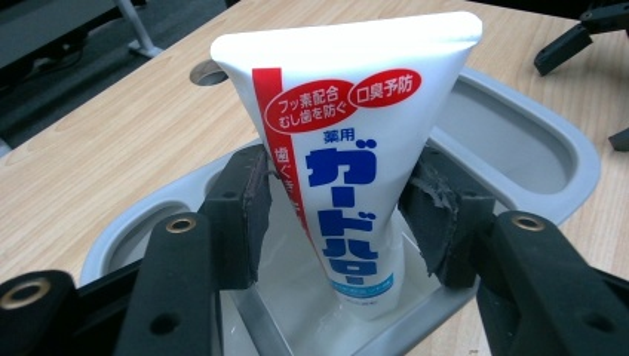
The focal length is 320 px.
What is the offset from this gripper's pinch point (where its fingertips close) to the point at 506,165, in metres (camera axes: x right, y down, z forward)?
(0.067, 0.000, 0.011)

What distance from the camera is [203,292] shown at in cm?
5.3

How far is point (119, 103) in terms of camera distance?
12.74 inches

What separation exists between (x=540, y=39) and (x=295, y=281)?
34.2cm

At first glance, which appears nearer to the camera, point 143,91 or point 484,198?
point 484,198

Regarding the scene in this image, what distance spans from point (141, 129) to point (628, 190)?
0.382 m

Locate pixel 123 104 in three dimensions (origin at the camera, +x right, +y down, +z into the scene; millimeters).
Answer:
(-191, -74, 321)

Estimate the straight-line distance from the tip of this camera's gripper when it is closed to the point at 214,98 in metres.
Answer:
0.241

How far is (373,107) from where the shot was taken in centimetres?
6.7

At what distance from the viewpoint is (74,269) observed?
8.43 inches

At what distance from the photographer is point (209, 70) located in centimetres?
34.2

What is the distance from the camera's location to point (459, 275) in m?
0.077

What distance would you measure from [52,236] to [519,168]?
29.3cm

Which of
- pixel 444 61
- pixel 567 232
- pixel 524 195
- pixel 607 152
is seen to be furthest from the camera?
pixel 607 152

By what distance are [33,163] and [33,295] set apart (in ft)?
1.000

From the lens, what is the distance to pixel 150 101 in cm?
32.0

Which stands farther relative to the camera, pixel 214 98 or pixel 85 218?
pixel 214 98

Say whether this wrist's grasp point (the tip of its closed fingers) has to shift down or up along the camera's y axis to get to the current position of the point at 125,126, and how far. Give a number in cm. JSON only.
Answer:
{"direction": "up", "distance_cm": 4.4}

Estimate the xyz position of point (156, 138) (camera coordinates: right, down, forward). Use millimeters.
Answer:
(-141, -35, 286)

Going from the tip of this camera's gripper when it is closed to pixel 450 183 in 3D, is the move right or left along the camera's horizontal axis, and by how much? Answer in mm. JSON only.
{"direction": "right", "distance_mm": 28}

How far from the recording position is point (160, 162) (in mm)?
268

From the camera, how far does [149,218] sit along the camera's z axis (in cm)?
10.0

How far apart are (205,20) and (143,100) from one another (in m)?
1.683

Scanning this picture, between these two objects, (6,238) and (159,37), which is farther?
(159,37)

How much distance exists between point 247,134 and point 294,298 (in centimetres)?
15.2

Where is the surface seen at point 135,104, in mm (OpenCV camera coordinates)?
(-178, -74, 319)

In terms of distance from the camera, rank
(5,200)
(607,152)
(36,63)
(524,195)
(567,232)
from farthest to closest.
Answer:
(36,63) > (5,200) > (607,152) > (567,232) > (524,195)
